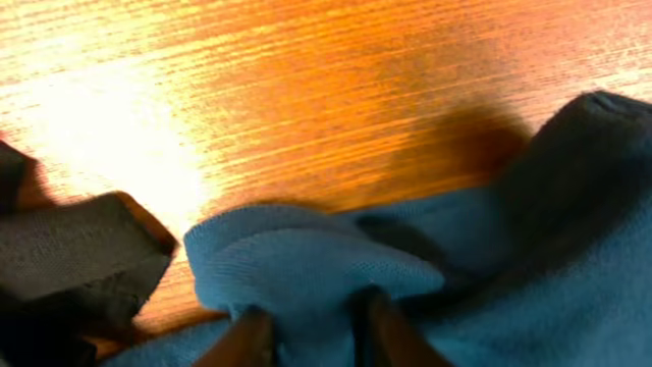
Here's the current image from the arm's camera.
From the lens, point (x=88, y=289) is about 11.0 centimetres away.
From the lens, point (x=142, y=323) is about 12.6 centimetres away.
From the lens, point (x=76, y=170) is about 11.6 centimetres away.
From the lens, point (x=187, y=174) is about 11.9 centimetres away.
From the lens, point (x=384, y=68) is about 11.8 centimetres away.
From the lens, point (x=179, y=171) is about 11.8 centimetres away.
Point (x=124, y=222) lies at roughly 11.3 centimetres from the camera.
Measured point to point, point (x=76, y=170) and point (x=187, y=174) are 3.9 centimetres apart.
